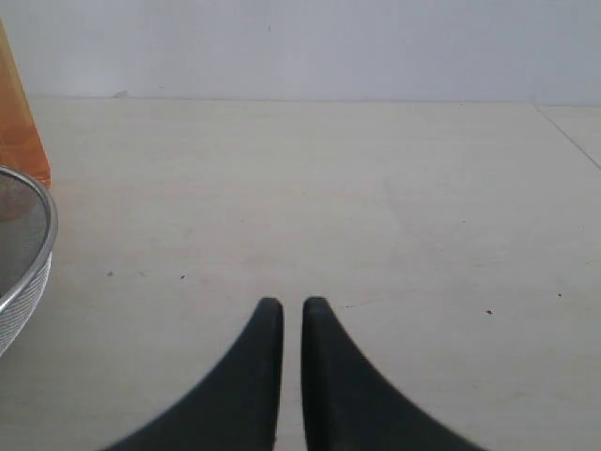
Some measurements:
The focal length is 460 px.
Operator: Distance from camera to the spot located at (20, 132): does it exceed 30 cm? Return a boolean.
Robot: True
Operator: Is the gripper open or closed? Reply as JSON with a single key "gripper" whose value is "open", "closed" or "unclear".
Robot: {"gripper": "unclear"}
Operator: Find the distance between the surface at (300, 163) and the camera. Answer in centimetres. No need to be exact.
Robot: 52
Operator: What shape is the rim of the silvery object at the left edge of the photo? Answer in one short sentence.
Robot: The rim is curved, and looks round or oval.
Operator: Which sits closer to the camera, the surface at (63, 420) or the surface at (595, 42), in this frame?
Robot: surface at (63, 420)
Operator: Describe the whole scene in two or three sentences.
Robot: A pale, mostly empty surface with a few small dark marks stretches back to a plain light wall. At the left edge, part of a silvery mesh object with a curved rim is in view, with something orange behind it. Two dark, blurry gripper fingers reach in from the bottom of the photo.
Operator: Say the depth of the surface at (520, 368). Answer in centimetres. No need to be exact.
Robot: 30
